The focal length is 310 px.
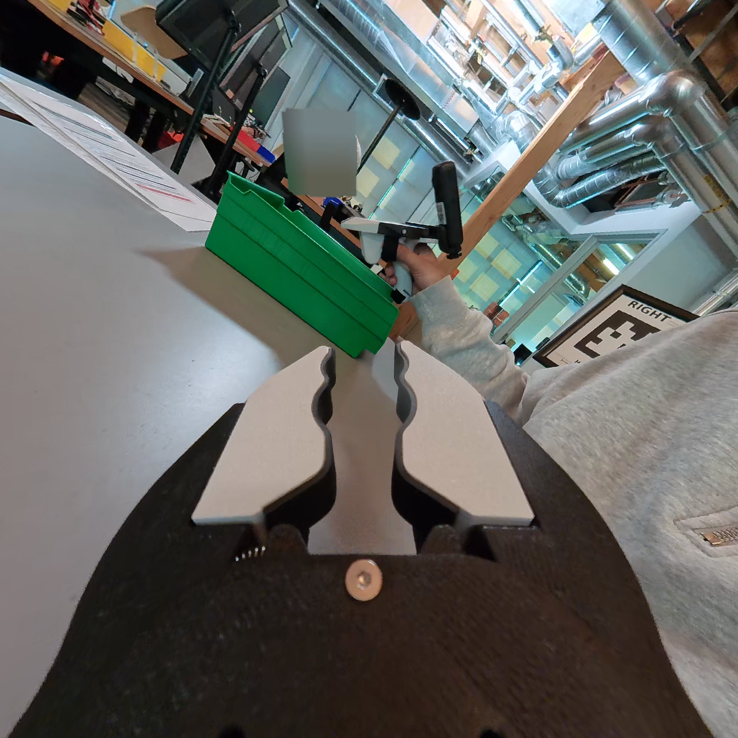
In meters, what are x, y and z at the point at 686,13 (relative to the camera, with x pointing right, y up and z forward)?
(1.841, 2.060, 1.795)

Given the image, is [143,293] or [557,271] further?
[557,271]

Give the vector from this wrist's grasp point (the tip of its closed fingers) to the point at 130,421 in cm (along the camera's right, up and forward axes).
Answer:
(-13.0, -3.8, 2.6)

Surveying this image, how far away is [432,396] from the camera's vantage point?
96mm

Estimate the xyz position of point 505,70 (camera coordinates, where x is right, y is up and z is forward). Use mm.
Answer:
(1534, 3350, 3476)

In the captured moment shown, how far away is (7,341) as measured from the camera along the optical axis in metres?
0.161

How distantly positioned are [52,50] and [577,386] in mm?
2739

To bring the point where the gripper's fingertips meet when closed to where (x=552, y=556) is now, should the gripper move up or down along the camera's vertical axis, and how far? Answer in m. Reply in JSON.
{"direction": "down", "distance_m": 0.044}

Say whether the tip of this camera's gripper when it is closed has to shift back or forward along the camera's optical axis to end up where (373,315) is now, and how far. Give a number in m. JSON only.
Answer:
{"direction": "forward", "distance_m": 0.294}

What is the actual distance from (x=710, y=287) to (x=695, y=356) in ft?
11.217

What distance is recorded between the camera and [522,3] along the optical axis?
2.078 metres

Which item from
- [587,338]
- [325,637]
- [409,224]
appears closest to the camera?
[325,637]

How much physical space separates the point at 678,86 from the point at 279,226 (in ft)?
8.722

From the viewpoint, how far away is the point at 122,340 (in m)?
0.211

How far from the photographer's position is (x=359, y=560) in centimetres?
5.2

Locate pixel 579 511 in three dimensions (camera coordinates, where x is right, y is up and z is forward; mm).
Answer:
(43, -29, 64)

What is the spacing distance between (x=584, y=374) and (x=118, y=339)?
1.526 ft

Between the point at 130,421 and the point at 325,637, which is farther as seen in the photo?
the point at 130,421

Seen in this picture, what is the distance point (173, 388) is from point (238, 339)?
108 millimetres

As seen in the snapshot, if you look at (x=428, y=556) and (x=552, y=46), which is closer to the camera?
(x=428, y=556)

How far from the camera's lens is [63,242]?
246 mm

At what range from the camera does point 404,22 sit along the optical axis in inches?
138.64

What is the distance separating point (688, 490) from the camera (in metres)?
0.229

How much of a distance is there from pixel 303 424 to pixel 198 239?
463 mm

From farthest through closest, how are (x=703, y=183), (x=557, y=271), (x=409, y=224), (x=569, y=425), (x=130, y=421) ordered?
(x=557, y=271) > (x=703, y=183) > (x=409, y=224) > (x=569, y=425) > (x=130, y=421)

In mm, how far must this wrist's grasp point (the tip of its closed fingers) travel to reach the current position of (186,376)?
153

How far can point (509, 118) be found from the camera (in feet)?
11.022
